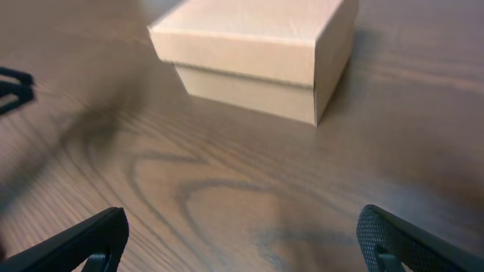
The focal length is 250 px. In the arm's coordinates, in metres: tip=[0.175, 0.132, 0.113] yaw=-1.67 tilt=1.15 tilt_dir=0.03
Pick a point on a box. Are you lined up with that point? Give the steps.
Box: pixel (258, 52)
Going straight down, the gripper lands: below the image
Gap right in the image ~ 0.008 m
Gap up in the image ~ 0.165 m
Image right, in the arm's axes = (cos(yaw), sin(yaw)) = (cos(-1.67), sin(-1.67)) = (-0.099, -0.995)
Image up, in the arm's axes = (-sin(yaw), cos(yaw)) = (0.995, -0.099)
Move = gap right * image right + gap up * image up = 0.008 * (-0.099, -0.995) + 0.165 * (0.995, -0.099) = (0.163, -0.024) m
Target = tip + move = (0.175, 0.132) + (0.163, -0.024) = (0.338, 0.108) m
Distance to move = sqrt(0.163**2 + (-0.024)**2) = 0.165 m
Lined up (within 0.02 m)? 0.165 >= 0.02, so no
